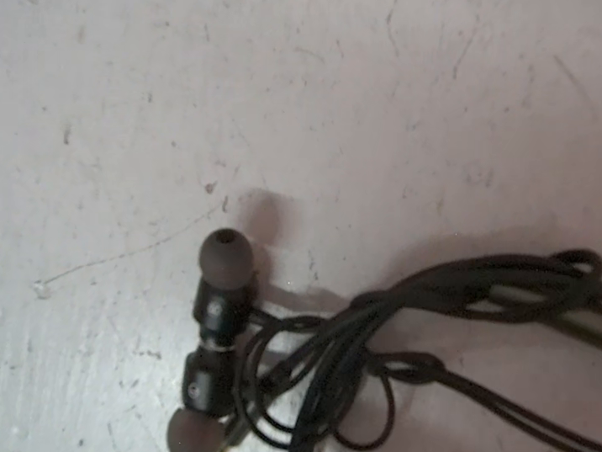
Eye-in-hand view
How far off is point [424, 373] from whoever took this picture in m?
About 0.113 meters.
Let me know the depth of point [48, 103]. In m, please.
About 0.139 meters.
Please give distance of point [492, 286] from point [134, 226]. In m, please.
About 0.082 meters.
